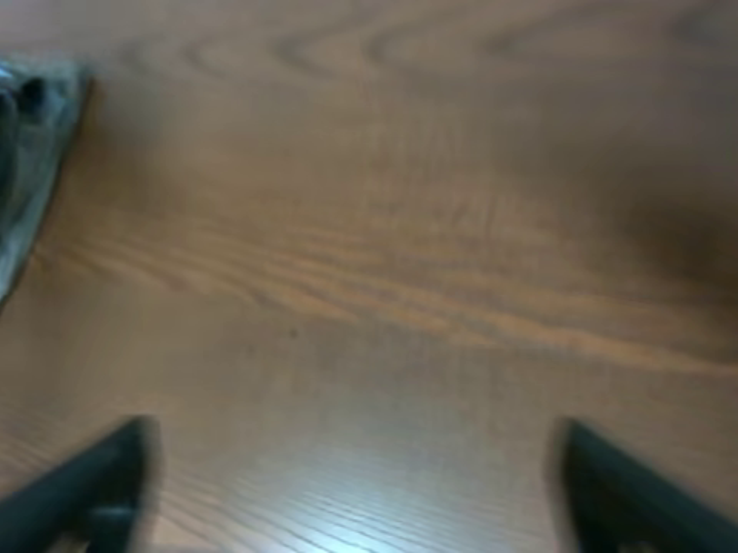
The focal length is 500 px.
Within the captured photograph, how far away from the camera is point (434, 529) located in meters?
0.323

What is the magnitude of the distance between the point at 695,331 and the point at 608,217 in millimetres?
91

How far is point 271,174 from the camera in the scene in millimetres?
437

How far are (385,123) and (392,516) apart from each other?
30.2 centimetres

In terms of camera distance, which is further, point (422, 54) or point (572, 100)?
point (422, 54)

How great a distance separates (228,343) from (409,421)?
0.159 metres

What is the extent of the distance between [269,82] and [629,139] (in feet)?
1.025

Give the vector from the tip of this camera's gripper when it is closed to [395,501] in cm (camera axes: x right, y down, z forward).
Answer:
(2.1, 11.6, 23.9)

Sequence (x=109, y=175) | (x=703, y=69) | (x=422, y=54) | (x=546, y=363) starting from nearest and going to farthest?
(x=546, y=363)
(x=703, y=69)
(x=422, y=54)
(x=109, y=175)

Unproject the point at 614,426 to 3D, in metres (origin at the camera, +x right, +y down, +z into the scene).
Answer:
(0.152, 0.093, 0.312)

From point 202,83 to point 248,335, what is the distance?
268 mm

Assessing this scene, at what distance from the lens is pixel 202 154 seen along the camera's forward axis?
0.466m

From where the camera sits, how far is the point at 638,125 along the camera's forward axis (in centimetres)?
36.2

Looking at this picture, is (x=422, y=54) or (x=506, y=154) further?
(x=422, y=54)

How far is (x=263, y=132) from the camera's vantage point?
17.81 inches

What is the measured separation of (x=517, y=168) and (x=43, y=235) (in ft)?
1.502

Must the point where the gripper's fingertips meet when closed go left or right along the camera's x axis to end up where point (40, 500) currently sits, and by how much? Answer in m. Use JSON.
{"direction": "left", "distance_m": 0.038}

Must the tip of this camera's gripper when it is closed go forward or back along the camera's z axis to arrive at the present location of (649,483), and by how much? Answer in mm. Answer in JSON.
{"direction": "back", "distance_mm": 26}

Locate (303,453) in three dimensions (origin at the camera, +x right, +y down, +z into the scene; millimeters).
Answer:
(-47, 128, 359)

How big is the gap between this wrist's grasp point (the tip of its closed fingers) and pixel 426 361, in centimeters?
26.5

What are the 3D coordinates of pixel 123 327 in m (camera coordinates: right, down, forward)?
(-0.217, 0.046, 0.434)

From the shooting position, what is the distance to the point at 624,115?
366 mm

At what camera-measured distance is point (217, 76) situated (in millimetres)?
488

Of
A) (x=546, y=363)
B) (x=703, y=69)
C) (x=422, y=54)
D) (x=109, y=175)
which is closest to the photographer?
(x=546, y=363)

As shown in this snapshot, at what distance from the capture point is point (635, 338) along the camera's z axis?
323mm

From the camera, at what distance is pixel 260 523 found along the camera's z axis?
13.91 inches

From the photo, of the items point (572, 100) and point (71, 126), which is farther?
point (71, 126)
